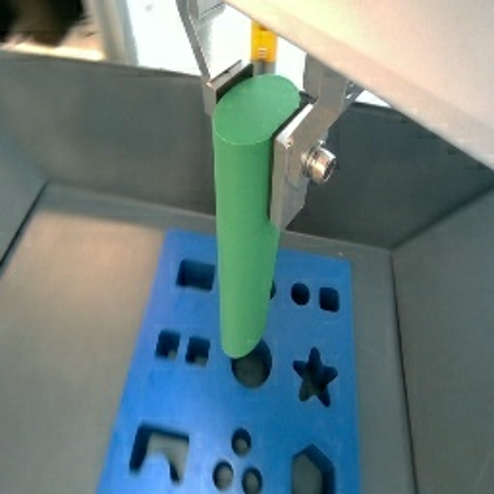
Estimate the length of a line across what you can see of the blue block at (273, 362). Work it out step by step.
Physical span ~ 22.9 cm
Endpoints: (132, 362), (354, 362)
Span in the image = 354 - 132 = 222 px
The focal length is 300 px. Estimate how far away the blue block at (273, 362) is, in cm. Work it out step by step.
Distance = focal length * physical span / span in the image = 300 * 22.9 / 222 = 30.9 cm
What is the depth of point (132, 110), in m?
0.38
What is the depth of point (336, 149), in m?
0.38
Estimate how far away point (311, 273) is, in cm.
35.8
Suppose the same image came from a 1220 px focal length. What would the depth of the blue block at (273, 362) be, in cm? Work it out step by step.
Distance = focal length * physical span / span in the image = 1220 * 22.9 / 222 = 125.8 cm
